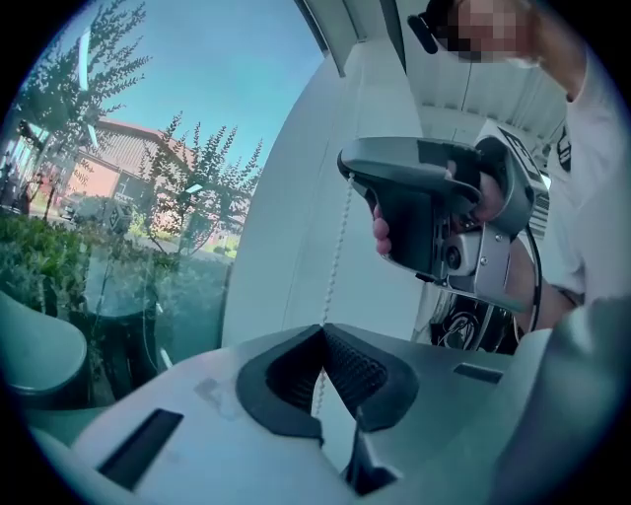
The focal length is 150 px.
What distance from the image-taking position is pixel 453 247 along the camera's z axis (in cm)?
8.1

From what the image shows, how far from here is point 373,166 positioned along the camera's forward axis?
85 mm

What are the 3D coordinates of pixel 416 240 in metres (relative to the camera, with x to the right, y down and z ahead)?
(0.082, -0.010, 0.109)

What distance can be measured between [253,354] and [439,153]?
15.1 centimetres

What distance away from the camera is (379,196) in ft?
0.357

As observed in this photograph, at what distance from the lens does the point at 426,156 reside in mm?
67

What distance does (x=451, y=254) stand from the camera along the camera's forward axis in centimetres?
8.3

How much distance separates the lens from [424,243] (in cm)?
10.6

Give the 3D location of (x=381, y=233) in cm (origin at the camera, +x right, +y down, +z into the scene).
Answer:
(5.4, -1.6, 11.9)

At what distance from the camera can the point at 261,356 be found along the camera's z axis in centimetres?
6.1

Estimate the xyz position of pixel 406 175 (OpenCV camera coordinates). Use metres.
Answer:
(0.055, -0.047, 0.077)

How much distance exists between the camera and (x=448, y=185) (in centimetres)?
6.8

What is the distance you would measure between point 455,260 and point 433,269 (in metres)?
0.026

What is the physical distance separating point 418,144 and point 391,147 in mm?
17

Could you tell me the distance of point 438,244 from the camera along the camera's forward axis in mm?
98
